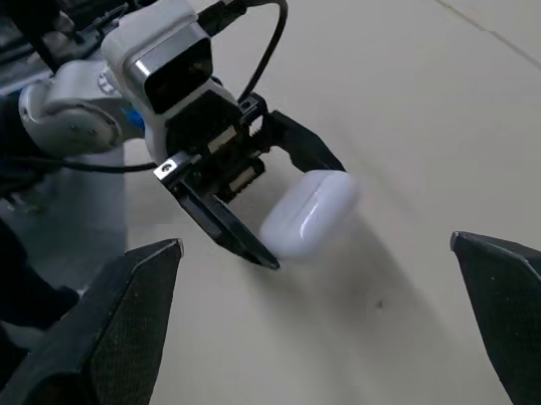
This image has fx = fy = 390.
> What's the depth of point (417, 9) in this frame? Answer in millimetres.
roughly 443 mm
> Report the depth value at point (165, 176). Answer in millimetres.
roughly 215 mm
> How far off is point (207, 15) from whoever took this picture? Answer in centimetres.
roughly 20.5 cm
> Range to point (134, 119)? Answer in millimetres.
roughly 282 mm
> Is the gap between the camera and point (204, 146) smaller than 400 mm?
yes
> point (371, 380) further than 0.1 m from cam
yes
